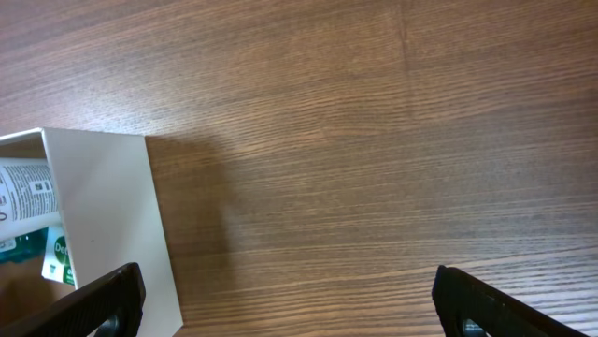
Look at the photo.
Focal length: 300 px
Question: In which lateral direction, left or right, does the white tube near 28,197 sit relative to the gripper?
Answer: left

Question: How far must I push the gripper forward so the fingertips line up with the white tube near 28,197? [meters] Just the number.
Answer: 0.101

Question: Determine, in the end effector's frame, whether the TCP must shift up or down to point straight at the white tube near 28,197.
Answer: down

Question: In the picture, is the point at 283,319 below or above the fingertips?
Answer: below

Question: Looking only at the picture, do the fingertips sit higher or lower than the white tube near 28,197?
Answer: lower

